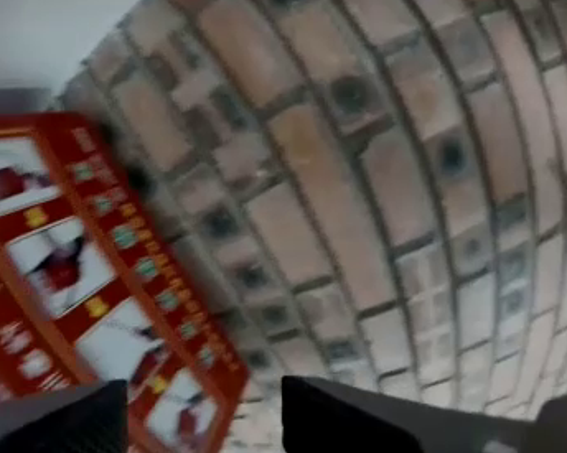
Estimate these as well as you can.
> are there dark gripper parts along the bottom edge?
yes, dark gripper parts show along the bottom edge.
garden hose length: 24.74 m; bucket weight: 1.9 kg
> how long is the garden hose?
24.74 m
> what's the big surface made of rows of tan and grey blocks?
it's a brick wall.
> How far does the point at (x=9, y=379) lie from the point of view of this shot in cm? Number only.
6.1
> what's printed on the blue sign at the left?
the sign is red, not blue
